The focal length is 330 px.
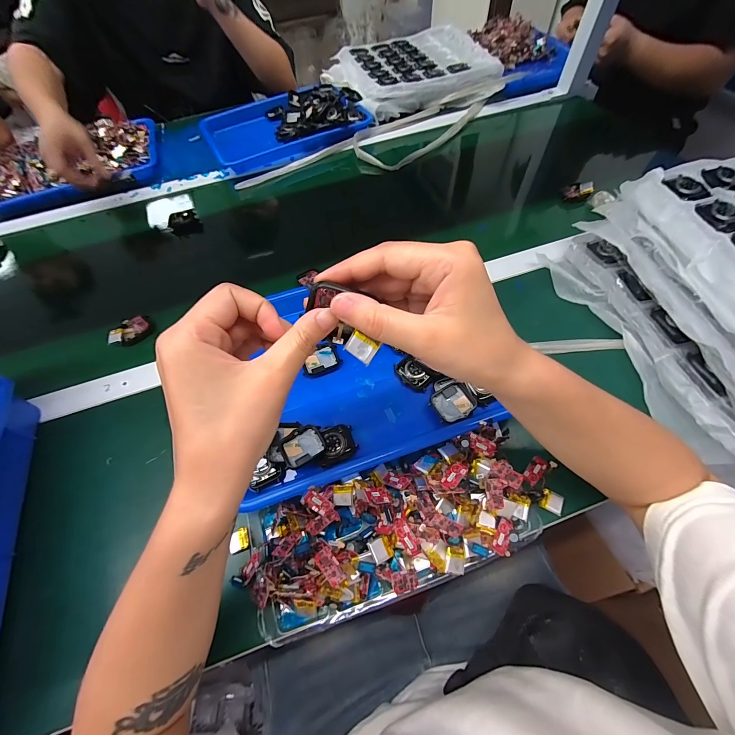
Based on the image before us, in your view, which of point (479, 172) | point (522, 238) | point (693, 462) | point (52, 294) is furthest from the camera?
point (479, 172)

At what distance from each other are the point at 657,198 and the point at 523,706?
0.511m

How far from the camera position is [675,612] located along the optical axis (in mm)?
220

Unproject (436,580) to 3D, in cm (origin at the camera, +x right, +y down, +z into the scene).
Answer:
(6.2, 19.1, 29.2)

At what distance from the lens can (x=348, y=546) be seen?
28.5 centimetres

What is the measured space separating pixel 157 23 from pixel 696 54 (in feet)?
3.948

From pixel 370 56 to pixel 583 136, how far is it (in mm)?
638

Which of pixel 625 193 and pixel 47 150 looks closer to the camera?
pixel 625 193

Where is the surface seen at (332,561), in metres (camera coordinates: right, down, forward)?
(-0.028, 0.159, 0.267)

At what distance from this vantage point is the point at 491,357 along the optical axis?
180mm

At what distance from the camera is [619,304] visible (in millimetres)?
398

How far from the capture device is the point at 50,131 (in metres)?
0.498

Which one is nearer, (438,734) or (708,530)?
(708,530)

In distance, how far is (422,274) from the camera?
0.175 m

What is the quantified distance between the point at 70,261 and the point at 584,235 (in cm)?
166.4

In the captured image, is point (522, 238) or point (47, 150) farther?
point (522, 238)

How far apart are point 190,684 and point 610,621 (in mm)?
393

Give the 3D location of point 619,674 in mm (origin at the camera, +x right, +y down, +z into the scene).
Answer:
(246, 299, 317)

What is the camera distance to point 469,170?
1561mm

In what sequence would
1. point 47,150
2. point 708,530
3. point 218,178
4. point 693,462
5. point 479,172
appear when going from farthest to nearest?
1. point 479,172
2. point 218,178
3. point 47,150
4. point 693,462
5. point 708,530

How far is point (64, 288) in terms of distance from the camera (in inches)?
49.42

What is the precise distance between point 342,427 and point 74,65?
3.356 ft

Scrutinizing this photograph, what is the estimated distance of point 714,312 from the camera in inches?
12.52
